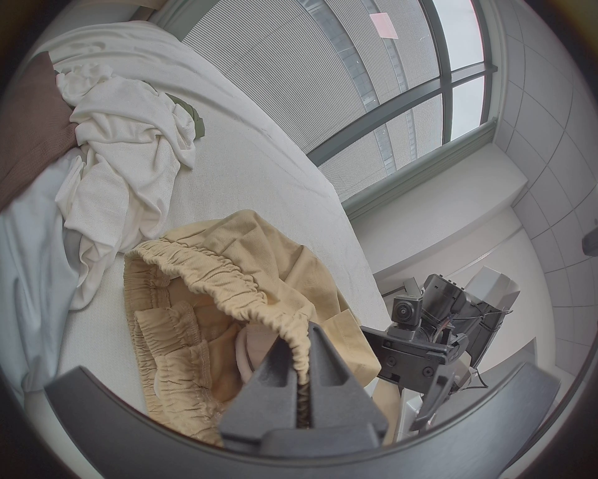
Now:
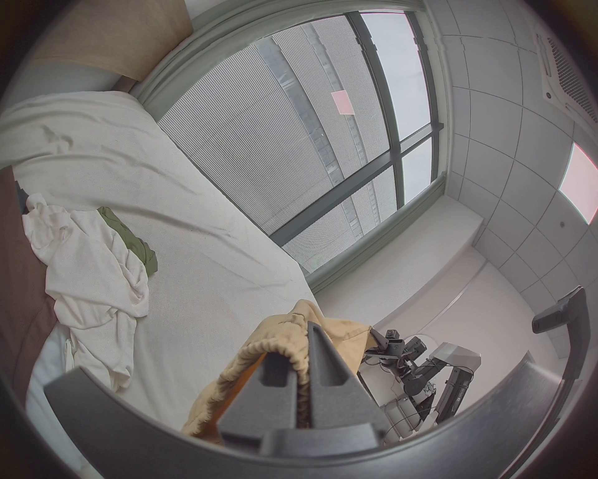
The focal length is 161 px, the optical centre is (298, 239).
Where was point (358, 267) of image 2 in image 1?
[393, 200]
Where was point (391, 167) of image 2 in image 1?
[438, 96]
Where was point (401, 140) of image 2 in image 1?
[452, 70]
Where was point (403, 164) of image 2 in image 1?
[453, 95]
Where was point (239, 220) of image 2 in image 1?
[277, 130]
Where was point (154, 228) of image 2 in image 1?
[198, 106]
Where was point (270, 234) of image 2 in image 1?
[305, 154]
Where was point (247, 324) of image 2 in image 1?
[295, 212]
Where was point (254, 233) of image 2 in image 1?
[292, 145]
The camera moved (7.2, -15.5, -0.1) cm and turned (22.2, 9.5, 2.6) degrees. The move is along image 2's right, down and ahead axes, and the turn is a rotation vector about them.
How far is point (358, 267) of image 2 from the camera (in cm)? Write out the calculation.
In image 1: (393, 200)
Lens distortion: too large to triangulate
Depth by eye ≈ 214.0 cm
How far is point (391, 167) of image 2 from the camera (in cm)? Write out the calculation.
In image 1: (438, 96)
Lens distortion: too large to triangulate
Depth by eye ≈ 156.6 cm
